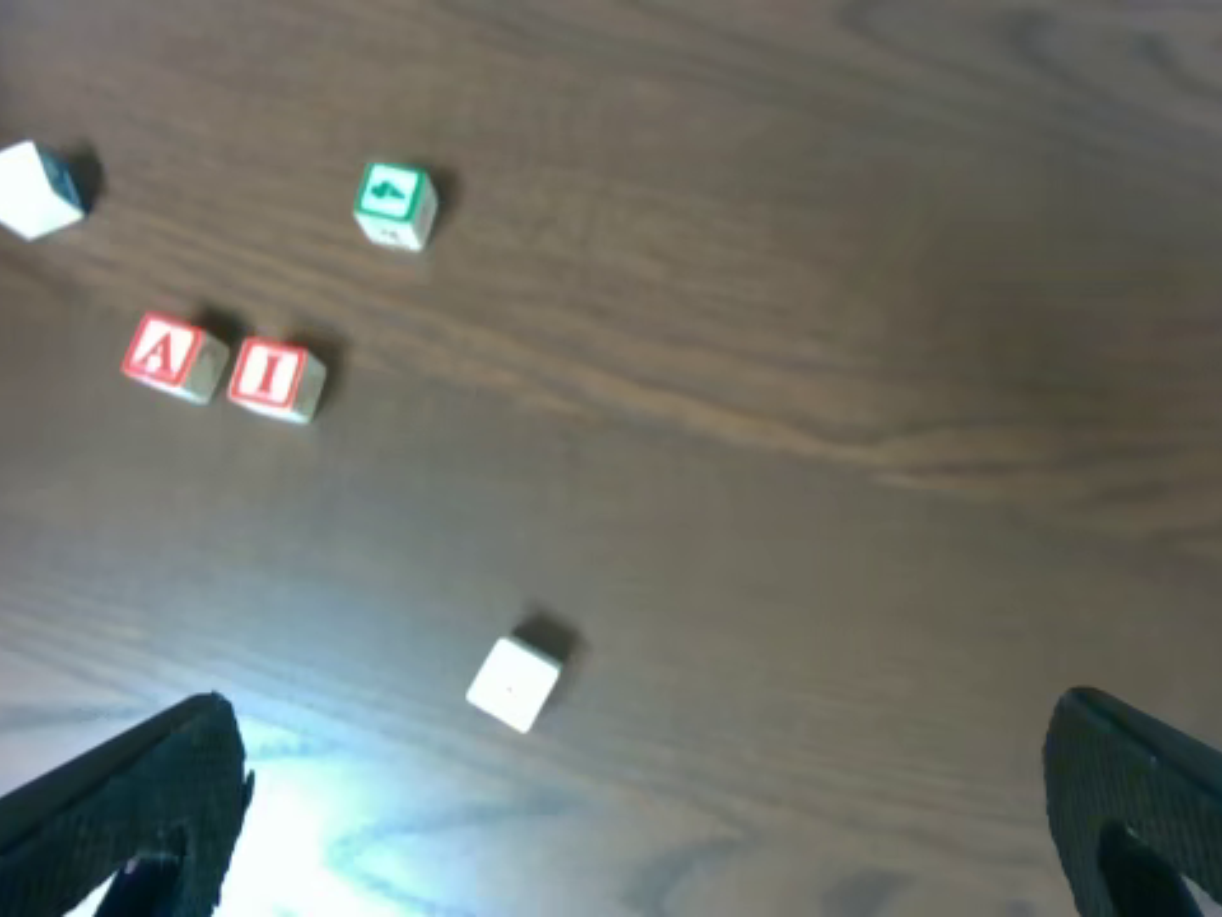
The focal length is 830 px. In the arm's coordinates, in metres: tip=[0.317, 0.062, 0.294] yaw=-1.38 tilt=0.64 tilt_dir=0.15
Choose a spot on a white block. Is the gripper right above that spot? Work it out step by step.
White block: at (24, 182)
Where the gripper would land: (612, 665)
Error right in the image ≈ -0.286 m
Error up in the image ≈ 0.224 m
Image right, in the arm's axes = (cos(yaw), sin(yaw)) = (cos(-1.38), sin(-1.38)) = (0.190, -0.982)
Image up, in the arm's axes = (-sin(yaw), cos(yaw)) = (0.982, 0.190)
Move = error right × image right + error up × image up = -0.286 × (0.190, -0.982) + 0.224 × (0.982, 0.190) = (0.166, 0.323) m
New position = tip + move = (0.317, 0.062) + (0.166, 0.323) = (0.483, 0.385) m
Length of the move = √(0.166² + 0.323²) = 0.363 m
Lined up (within 0.02 m)? 0.363 ≥ 0.02, so no
